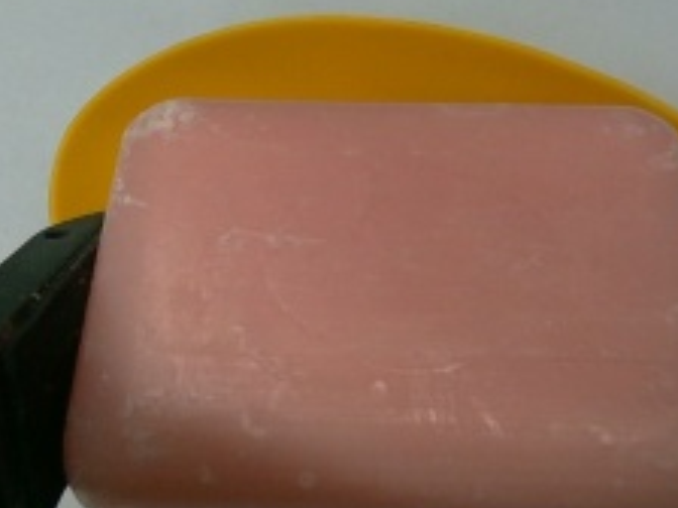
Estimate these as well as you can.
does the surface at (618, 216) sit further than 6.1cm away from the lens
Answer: yes
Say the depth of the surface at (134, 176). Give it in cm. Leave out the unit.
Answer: 8.0
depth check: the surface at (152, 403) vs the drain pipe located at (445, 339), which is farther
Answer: not found
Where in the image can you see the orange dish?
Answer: (425, 55)
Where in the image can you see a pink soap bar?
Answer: (410, 315)
